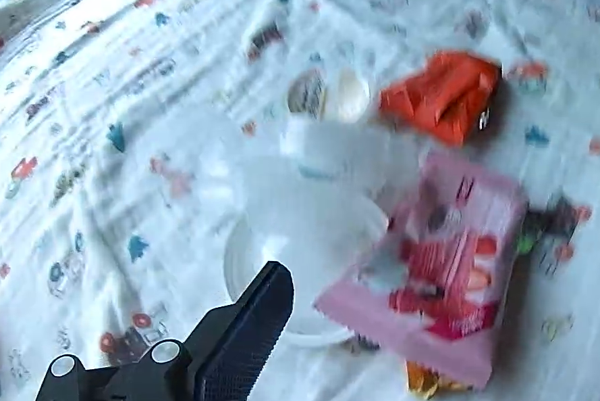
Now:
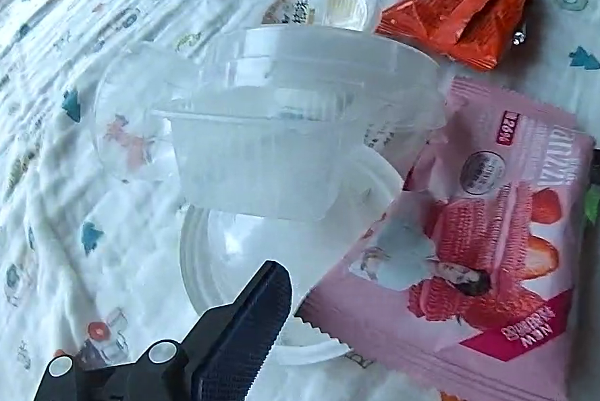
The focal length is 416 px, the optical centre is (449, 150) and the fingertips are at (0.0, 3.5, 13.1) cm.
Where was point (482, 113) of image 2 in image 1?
[447, 179]
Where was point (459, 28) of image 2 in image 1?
[438, 111]
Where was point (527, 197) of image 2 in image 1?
[474, 239]
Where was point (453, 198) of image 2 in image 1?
[422, 238]
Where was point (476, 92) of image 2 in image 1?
[445, 163]
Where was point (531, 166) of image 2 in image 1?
[479, 218]
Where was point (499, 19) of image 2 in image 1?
[469, 105]
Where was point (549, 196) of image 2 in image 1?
[489, 240]
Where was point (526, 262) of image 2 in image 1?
[469, 281]
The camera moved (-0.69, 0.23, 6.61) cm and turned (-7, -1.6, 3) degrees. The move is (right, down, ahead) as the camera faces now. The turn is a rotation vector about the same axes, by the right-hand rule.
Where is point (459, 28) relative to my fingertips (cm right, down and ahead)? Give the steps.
Same point in image 1: (438, 111)
Lens distortion: too large to triangulate
Depth ~ 19.6 cm
Right of the camera ~ 0.5 cm
Down from the camera ~ -5.9 cm
Offset = (right, down, depth) - fingertips = (0.5, -5.9, 19.6) - (0.0, 3.5, 13.1) = (0.5, -9.4, 6.5) cm
If I closed now, would that point be between the fingertips? no
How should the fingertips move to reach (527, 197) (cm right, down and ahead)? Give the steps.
Same point in image 1: (474, 239)
Lens distortion: small
Without the rotation = (474, 239) rotated by (7, 1.6, -3) degrees = (488, 185)
Disparity in x = 488 - 527 = -39 px
Pixels from centre = 488 - 449 = 39 px
Depth = (focal length * move right - pixels from centre * move ahead) / disparity = (416 * (-0.69) - 39 * 6.61) / (-39) = (-287.04 - 257.79) / (-39) = -544.83 / (-39) = 14.0 cm
Right of the camera = (x - centre x) * depth / focal length = (527 - 449) * 14.0 / 416 = 2.6 cm
Down from the camera = (y - centre y) * depth / focal length = (197 - 150) * 14.0 / 416 = 1.6 cm
Offset = (right, down, depth) - fingertips = (2.6, 1.6, 14.0) - (0.0, 3.5, 13.1) = (2.6, -1.9, 0.9) cm
If I closed now, would that point be between the fingertips? maybe
